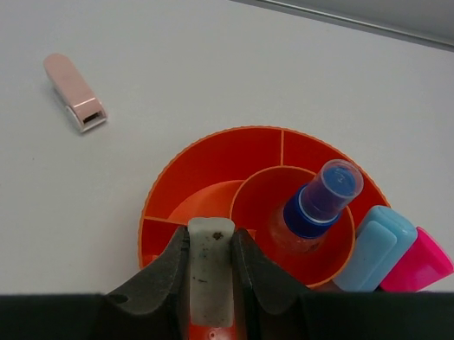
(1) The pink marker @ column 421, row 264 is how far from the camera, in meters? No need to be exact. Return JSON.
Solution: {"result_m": 0.15}
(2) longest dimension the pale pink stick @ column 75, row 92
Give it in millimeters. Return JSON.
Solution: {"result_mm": 71}
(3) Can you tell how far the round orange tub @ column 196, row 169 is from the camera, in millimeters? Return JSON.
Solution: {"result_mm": 227}
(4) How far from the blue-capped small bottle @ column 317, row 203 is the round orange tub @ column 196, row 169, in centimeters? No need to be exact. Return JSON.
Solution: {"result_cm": 11}
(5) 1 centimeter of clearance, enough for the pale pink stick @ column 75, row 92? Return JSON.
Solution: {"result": false}
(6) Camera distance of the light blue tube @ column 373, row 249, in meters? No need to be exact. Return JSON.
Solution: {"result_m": 0.16}
